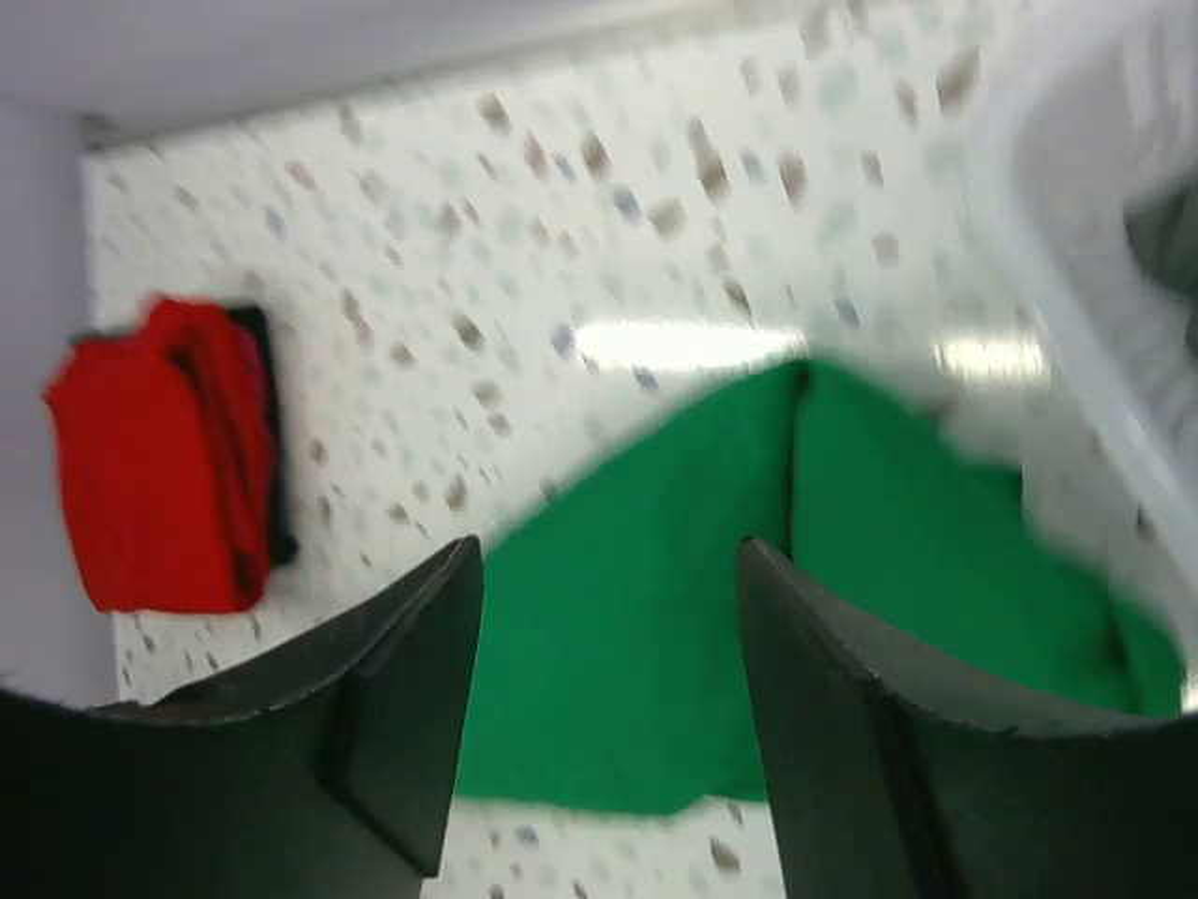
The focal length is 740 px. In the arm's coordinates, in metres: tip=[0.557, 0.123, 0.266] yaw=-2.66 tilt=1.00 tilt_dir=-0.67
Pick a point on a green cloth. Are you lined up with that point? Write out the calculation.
Green cloth: pixel (609, 697)
Spot straight below the gripper: (856, 502)
Gap right in the picture: about -0.132 m
Gap up in the picture: about -0.109 m
Picture right, in the arm's axes = (cos(yaw), sin(yaw)) = (cos(-2.66), sin(-2.66)) = (-0.886, -0.463)
Picture up, in the arm's axes = (-sin(yaw), cos(yaw)) = (0.463, -0.886)
Move = gap right * picture right + gap up * picture up = -0.132 * (-0.886, -0.463) + (-0.109) * (0.463, -0.886) = (0.066, 0.158) m
Target = tip + move = (0.557, 0.123) + (0.066, 0.158) = (0.623, 0.281) m
Length of the move = sqrt(0.066^2 + 0.158^2) = 0.171 m
Lined up (within 0.02 m)? 0.171 >= 0.02, so no
